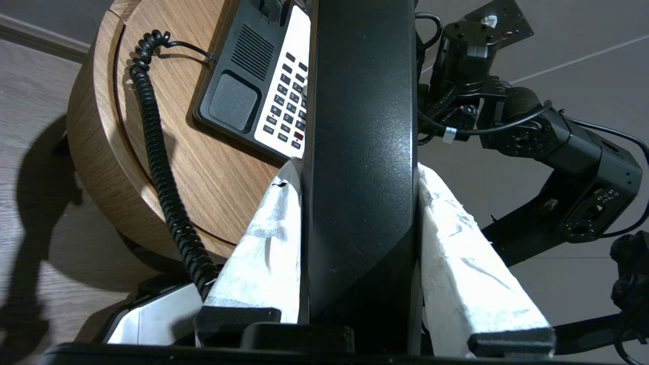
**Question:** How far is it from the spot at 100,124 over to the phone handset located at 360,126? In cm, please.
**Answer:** About 29.7 cm apart.

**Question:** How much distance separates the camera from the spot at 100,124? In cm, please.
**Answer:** The depth is 29.7 cm.

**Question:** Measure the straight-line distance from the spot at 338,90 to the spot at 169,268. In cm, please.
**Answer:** Approximately 95.0 cm.

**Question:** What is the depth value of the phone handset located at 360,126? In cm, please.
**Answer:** Estimated at 9.6 cm.

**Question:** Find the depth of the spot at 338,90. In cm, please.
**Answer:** Roughly 9.7 cm from the viewpoint.

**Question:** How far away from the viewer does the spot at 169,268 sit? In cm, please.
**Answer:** The camera is 90.2 cm from the spot at 169,268.

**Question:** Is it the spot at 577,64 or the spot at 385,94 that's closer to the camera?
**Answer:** The spot at 385,94 is nearer.

